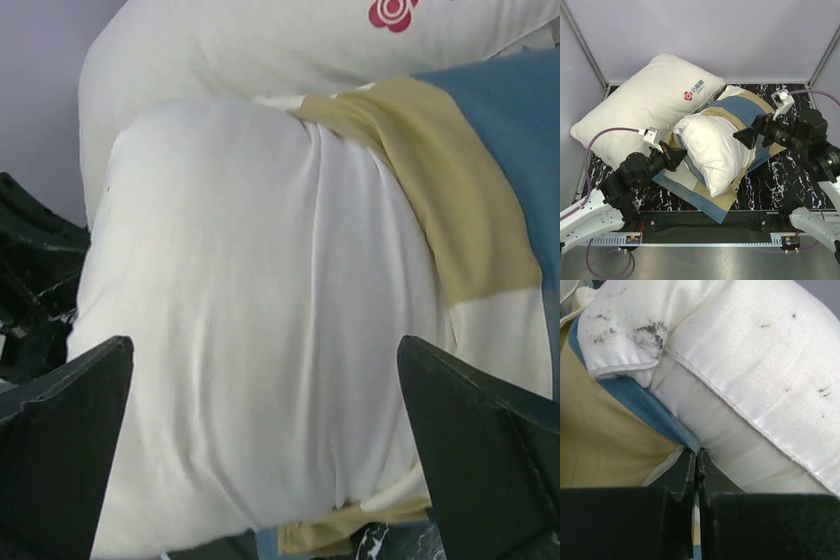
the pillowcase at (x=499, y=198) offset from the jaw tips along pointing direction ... 9.6 cm
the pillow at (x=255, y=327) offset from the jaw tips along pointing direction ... 3.7 cm
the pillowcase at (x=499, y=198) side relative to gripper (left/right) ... right
